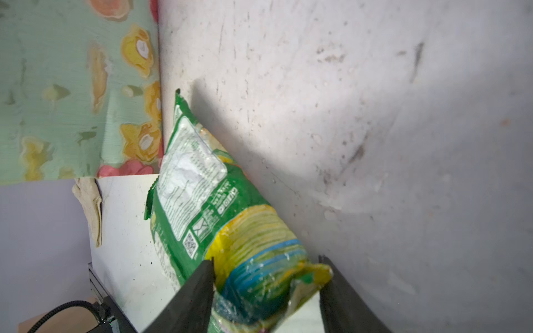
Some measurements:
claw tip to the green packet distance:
37 mm
